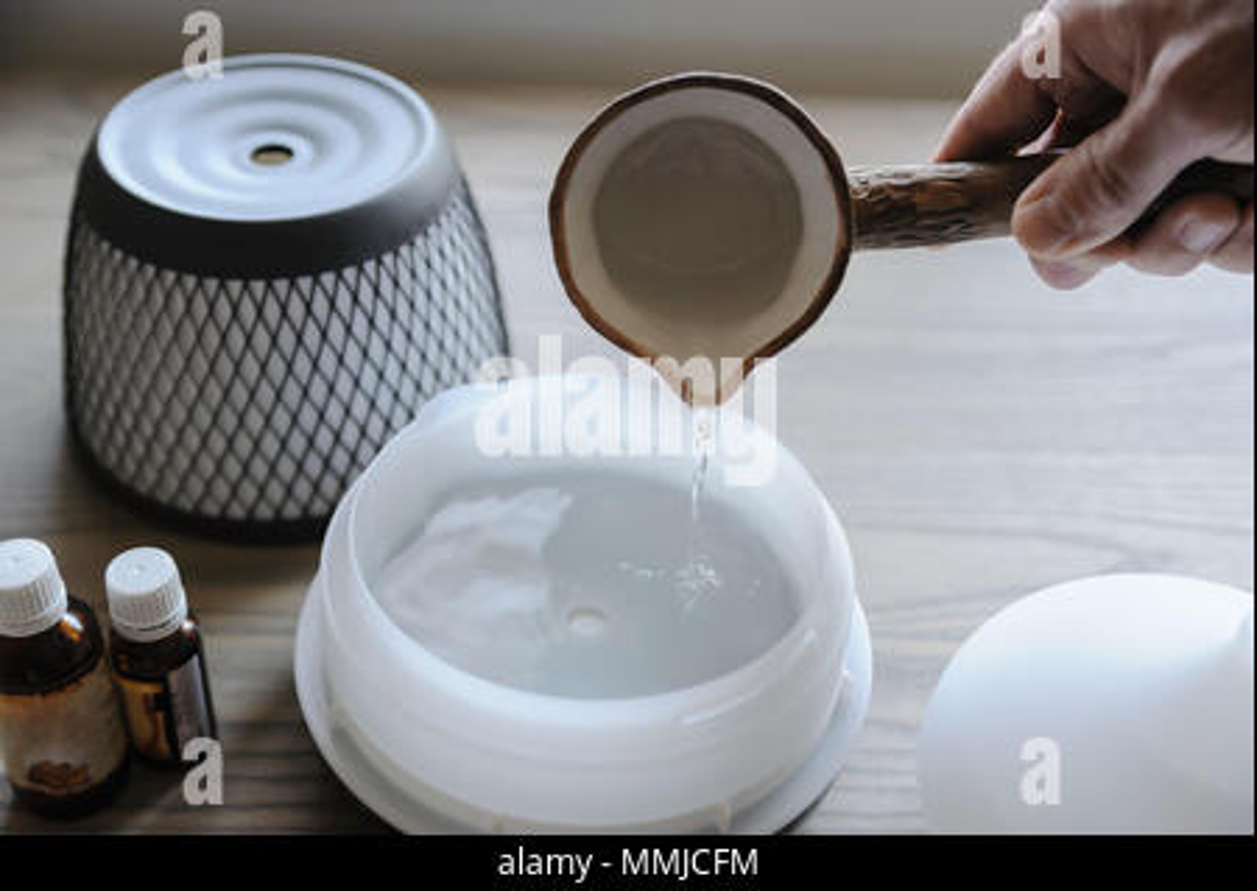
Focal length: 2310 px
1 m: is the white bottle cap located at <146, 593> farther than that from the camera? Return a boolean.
False

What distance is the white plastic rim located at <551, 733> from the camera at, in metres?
Approx. 0.560 m

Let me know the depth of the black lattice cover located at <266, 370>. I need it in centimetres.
Approx. 65.2 cm

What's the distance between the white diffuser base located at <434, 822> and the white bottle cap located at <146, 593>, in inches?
Approx. 3.7 in

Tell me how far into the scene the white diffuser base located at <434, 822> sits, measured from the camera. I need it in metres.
Approx. 0.588 m

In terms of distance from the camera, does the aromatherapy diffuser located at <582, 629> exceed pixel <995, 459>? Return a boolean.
False

